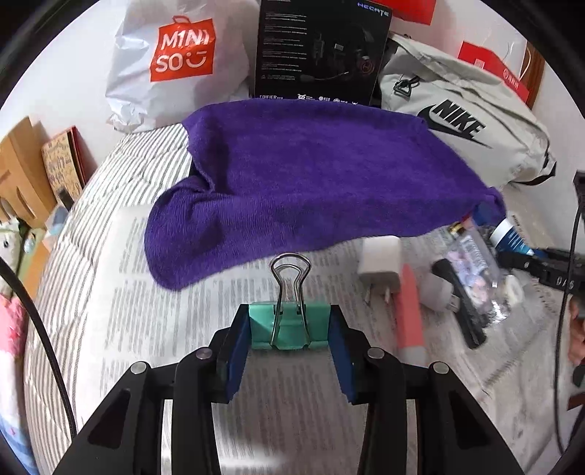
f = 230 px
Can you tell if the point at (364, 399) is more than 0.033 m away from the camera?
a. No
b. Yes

b

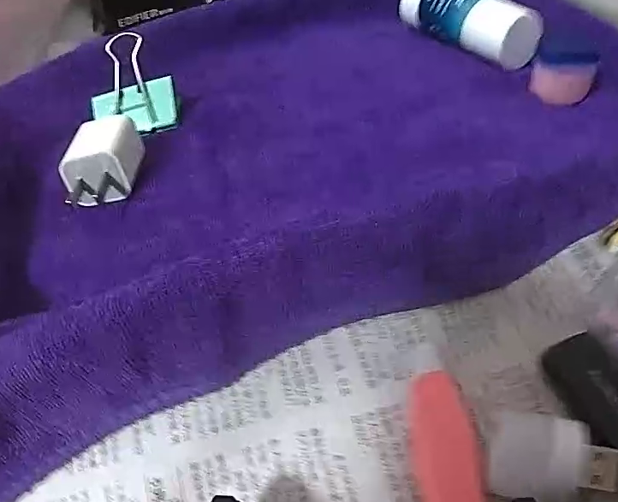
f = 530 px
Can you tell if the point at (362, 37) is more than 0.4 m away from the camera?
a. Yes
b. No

b

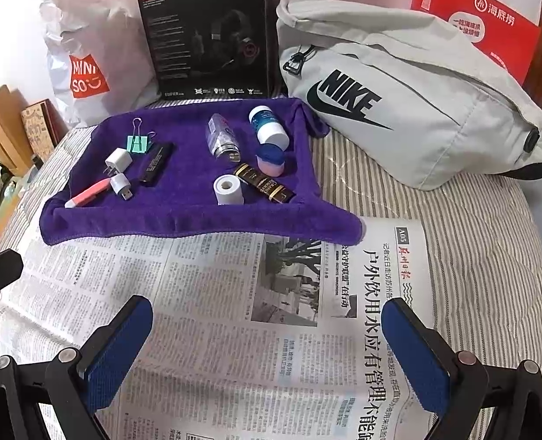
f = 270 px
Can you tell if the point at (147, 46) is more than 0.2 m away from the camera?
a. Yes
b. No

a

